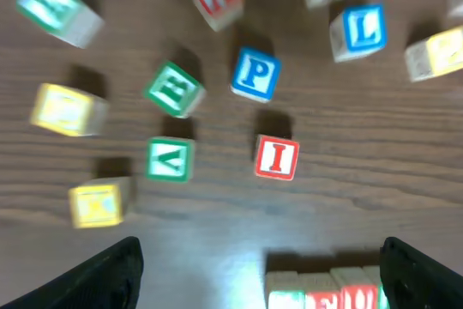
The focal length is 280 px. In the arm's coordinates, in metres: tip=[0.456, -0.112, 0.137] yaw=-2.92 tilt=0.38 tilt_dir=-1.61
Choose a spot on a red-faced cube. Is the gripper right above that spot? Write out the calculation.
Red-faced cube: pixel (278, 149)
Spot straight below the gripper: (239, 179)
Gap right in the picture ≈ 0.028 m
Gap up in the picture ≈ 0.028 m
Picture right, in the arm's axes = (cos(yaw), sin(yaw)) = (cos(-2.92), sin(-2.92)) = (-0.976, -0.220)
Picture up, in the arm's axes = (-sin(yaw), cos(yaw)) = (0.220, -0.976)
Move = gap right · picture right + gap up · picture up = 0.028 · (-0.976, -0.220) + 0.028 · (0.220, -0.976) = (-0.021, -0.033) m
Goal = tip + move = (0.456, -0.112) + (-0.021, -0.033) = (0.435, -0.145) m
Distance to move = √((-0.021)² + (-0.033)²) = 0.039 m
Lined up (within 0.02 m)? 0.039 ≥ 0.02, so no
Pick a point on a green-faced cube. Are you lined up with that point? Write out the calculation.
Green-faced cube: pixel (175, 91)
Spot straight below the gripper: (239, 179)
Gap right in the picture ≈ -0.047 m
Gap up in the picture ≈ 0.069 m
Picture right, in the arm's axes = (cos(yaw), sin(yaw)) = (cos(-2.92), sin(-2.92)) = (-0.976, -0.220)
Picture up, in the arm's axes = (-sin(yaw), cos(yaw)) = (0.220, -0.976)
Move = gap right · picture right + gap up · picture up = -0.047 · (-0.976, -0.220) + 0.069 · (0.220, -0.976) = (0.061, -0.057) m
Goal = tip + move = (0.456, -0.112) + (0.061, -0.057) = (0.517, -0.169) m
Distance to move = √(0.061² + (-0.057)²) = 0.083 m
Lined up (within 0.02 m)? 0.083 ≥ 0.02, so no
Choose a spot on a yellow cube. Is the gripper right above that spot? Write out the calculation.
Yellow cube: pixel (70, 111)
Spot straight below the gripper: (239, 179)
Gap right in the picture ≈ -0.119 m
Gap up in the picture ≈ 0.053 m
Picture right, in the arm's axes = (cos(yaw), sin(yaw)) = (cos(-2.92), sin(-2.92)) = (-0.976, -0.220)
Picture up, in the arm's axes = (-sin(yaw), cos(yaw)) = (0.220, -0.976)
Move = gap right · picture right + gap up · picture up = -0.119 · (-0.976, -0.220) + 0.053 · (0.220, -0.976) = (0.128, -0.026) m
Goal = tip + move = (0.456, -0.112) + (0.128, -0.026) = (0.584, -0.138) m
Distance to move = √(0.128² + (-0.026)²) = 0.131 m
Lined up (within 0.02 m)? 0.131 ≥ 0.02, so no
